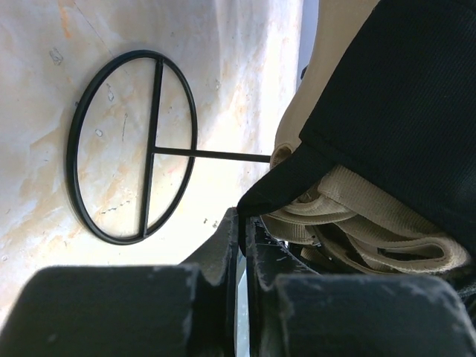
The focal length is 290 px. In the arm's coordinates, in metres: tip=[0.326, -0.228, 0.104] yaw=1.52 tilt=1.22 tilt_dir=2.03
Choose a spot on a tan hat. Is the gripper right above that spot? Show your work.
Tan hat: pixel (357, 216)
Going straight down, the gripper lands at: (243, 216)
Offset right in the picture ≈ -0.004 m
Offset up in the picture ≈ 0.014 m
Picture right, in the arm's axes = (cos(yaw), sin(yaw)) = (cos(1.52), sin(1.52)) = (0.051, 0.999)
Picture up, in the arm's axes = (-sin(yaw), cos(yaw)) = (-0.999, 0.051)
Move = offset right · picture right + offset up · picture up = -0.004 · (0.051, 0.999) + 0.014 · (-0.999, 0.051) = (-0.014, -0.003) m
Goal = tip + move = (0.326, -0.228) + (-0.014, -0.003) = (0.312, -0.231) m
Distance to move = √((-0.014)² + (-0.003)²) = 0.014 m
Lined up (within 0.02 m)? 0.014 < 0.02, so yes
